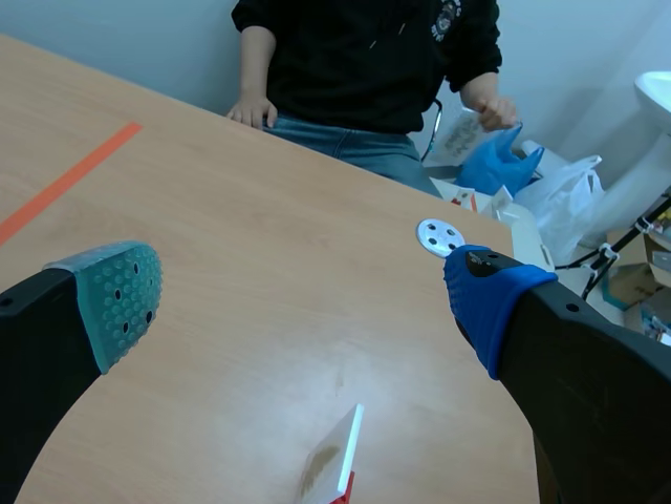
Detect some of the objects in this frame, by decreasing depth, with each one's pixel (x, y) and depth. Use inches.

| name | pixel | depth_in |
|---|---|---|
| white pedestal sink | [640, 187] | 69.8 |
| blue plastic bag | [493, 165] | 66.8 |
| cardboard box | [640, 318] | 65.2 |
| cardboard box | [635, 278] | 64.7 |
| white plastic bag | [563, 204] | 63.1 |
| black tripod | [607, 254] | 52.5 |
| orange tape strip | [27, 212] | 17.0 |
| white rectangular board | [327, 470] | 10.8 |

